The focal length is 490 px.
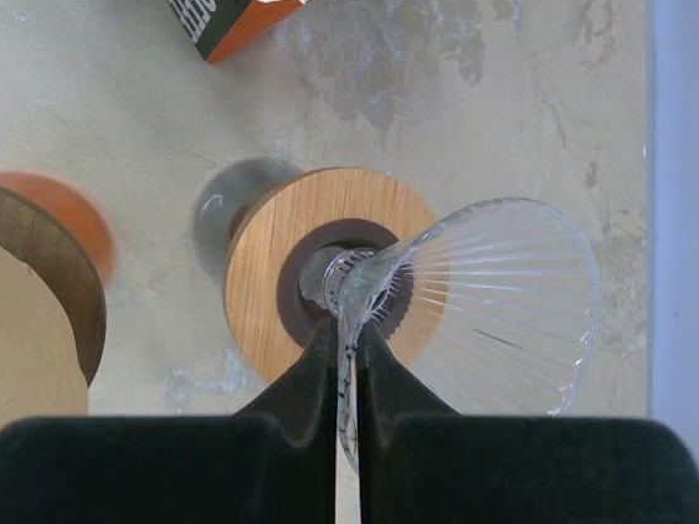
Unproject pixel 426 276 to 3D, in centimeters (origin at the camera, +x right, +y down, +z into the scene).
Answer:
(3.2, 0.6, 20.2)

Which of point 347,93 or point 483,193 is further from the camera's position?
point 483,193

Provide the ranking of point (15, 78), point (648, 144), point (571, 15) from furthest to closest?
point (648, 144) → point (571, 15) → point (15, 78)

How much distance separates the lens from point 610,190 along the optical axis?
0.451 m

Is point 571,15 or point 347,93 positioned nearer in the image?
point 347,93

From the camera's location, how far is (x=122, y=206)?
295 mm

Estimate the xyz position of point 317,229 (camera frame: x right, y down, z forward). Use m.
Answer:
(-0.013, -0.013, 0.193)

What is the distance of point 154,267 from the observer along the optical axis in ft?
1.014

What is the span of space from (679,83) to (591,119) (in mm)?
102

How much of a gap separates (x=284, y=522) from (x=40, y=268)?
0.494ft

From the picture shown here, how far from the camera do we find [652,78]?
17.39 inches

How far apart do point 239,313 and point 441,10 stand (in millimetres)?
277

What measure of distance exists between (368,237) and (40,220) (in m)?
0.117

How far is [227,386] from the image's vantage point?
13.59 inches

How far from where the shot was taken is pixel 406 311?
212 mm

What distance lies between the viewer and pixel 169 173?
0.301 m

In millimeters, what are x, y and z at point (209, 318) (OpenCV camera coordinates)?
(-95, 38, 330)

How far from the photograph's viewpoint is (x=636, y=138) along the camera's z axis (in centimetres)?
44.9

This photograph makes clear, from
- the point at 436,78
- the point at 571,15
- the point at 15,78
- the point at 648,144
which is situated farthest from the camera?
the point at 648,144

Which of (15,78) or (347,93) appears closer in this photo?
(15,78)

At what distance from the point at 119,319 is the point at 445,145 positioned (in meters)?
0.259

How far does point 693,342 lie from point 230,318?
52.6 centimetres

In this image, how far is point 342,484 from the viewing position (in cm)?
10.4
